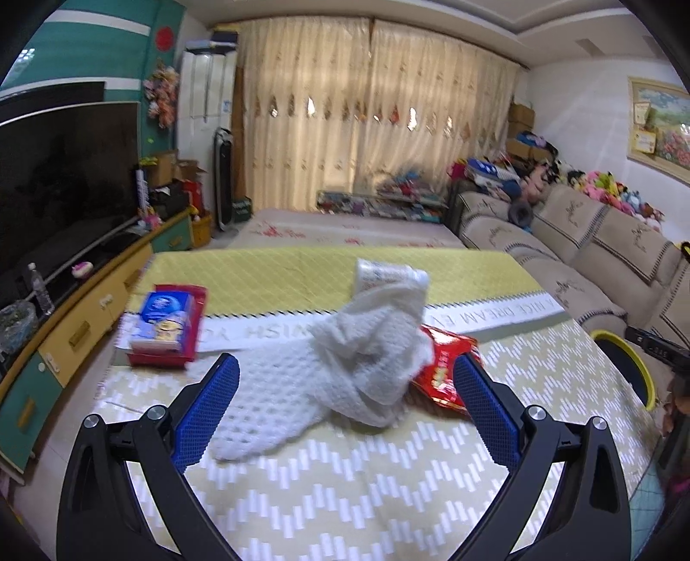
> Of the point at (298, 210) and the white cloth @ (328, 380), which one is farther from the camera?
point at (298, 210)
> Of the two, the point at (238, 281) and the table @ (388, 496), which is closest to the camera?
table @ (388, 496)
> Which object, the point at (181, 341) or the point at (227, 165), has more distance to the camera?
point at (227, 165)
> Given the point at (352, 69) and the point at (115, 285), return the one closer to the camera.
point at (115, 285)
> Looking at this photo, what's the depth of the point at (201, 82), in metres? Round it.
1.54
